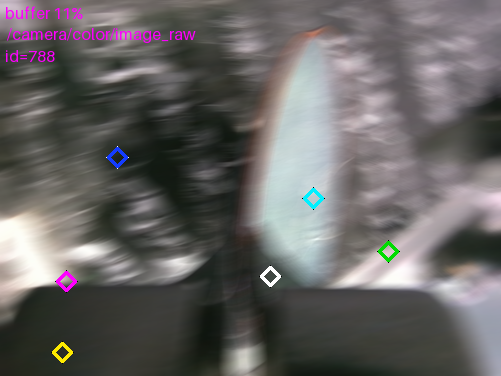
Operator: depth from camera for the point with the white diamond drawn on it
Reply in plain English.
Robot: 8.2 centimeters from the camera.
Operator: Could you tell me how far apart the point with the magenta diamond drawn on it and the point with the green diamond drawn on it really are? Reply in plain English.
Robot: Estimated: 39.7 centimeters.
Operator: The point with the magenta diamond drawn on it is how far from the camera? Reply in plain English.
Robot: Close to 24.8 centimeters.
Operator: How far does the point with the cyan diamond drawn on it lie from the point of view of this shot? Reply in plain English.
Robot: I'd say 25.0 centimeters.
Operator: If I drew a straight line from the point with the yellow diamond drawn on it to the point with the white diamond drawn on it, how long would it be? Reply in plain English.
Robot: ~5.8 centimeters
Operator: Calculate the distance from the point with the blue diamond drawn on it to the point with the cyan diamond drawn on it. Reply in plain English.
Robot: Best guess: 17.0 centimeters.
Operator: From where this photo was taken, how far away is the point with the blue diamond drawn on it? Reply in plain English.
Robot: About 26.1 centimeters from the camera.
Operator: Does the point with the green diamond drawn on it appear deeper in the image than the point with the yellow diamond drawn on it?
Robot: Yep
